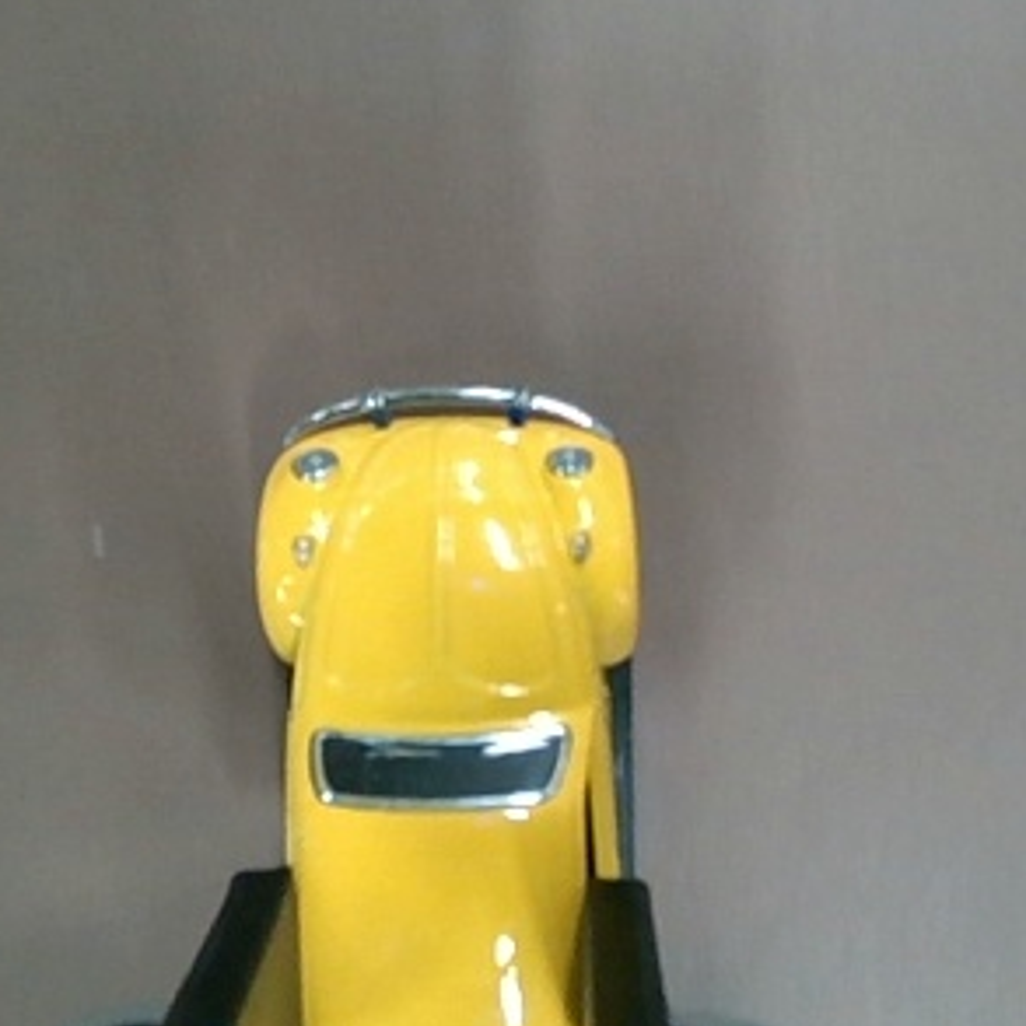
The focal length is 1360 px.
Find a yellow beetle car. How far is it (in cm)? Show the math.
Pixel: (446, 530)
Opposite edges: (288, 803), (628, 803)
Span in the image = 628 - 288 = 340 px
True span ~ 4.0 cm
Distance = focal length * true span / span in the image = 1360 * 4.0 / 340 = 16.0 cm
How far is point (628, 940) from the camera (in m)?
0.141
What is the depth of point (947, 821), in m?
0.184
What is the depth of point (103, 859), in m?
0.187
